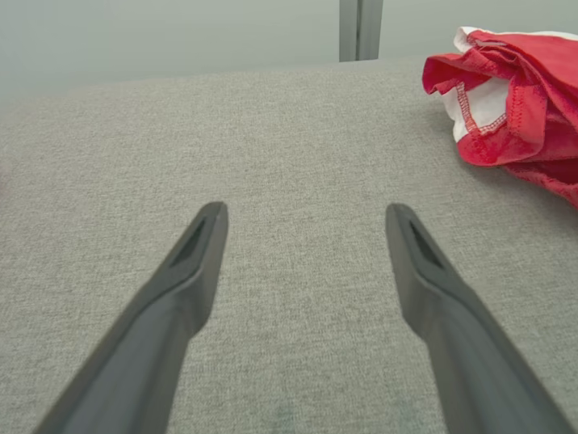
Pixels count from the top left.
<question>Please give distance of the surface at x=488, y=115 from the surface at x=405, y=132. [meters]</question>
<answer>0.065 meters.</answer>
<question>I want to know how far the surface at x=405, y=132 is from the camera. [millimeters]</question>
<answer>288 millimeters.</answer>
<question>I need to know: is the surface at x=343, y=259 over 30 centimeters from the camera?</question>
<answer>No.</answer>
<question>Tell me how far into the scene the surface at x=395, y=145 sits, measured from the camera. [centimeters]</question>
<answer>27.5 centimeters.</answer>
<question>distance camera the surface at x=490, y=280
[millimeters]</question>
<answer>193 millimeters.</answer>
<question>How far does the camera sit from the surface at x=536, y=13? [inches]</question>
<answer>27.0 inches.</answer>
